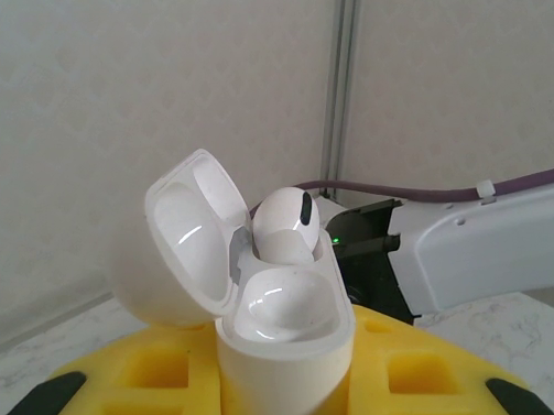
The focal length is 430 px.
closer one (the spot at pixel (534, 351), the spot at pixel (499, 94)) = spot at pixel (534, 351)
closer one (the spot at pixel (492, 174), the spot at pixel (540, 88)) = spot at pixel (540, 88)
the spot at pixel (136, 177) distance from viewpoint (inches) = 24
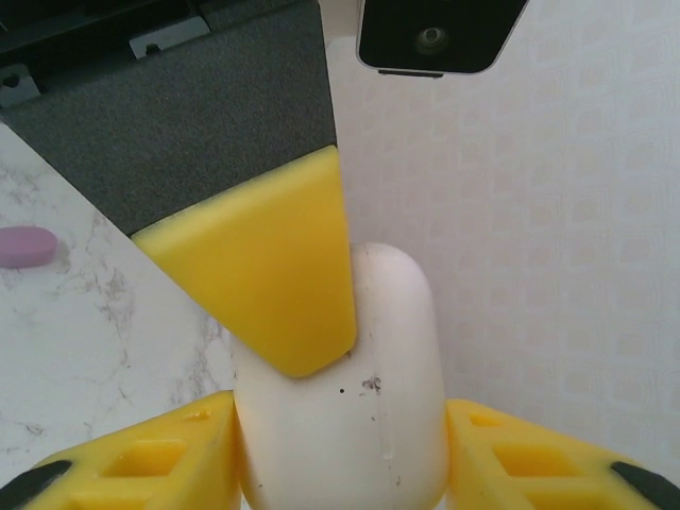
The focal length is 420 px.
closer one (the spot at pixel (404, 172), the spot at pixel (50, 392)) = spot at pixel (50, 392)
closer one (the spot at pixel (201, 126), the spot at pixel (574, 414)) = spot at pixel (201, 126)
the spot at pixel (89, 321) distance from viewpoint (inches) = 17
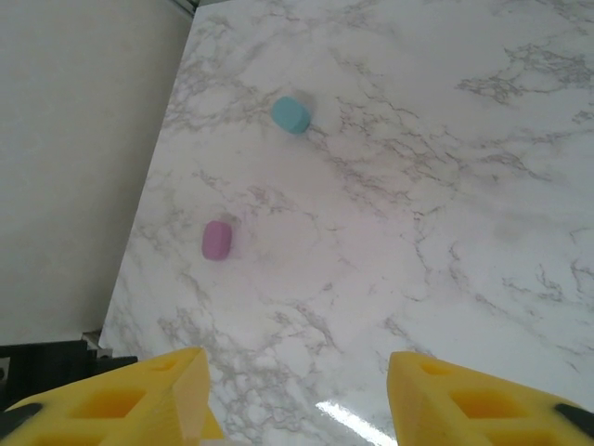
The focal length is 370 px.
closer one (the spot at pixel (18, 409), the spot at pixel (87, 277)) = spot at pixel (18, 409)
closer one (the spot at pixel (66, 428), the spot at pixel (159, 233)) = spot at pixel (66, 428)
the spot at pixel (324, 294) distance from viewpoint (inches) = 18
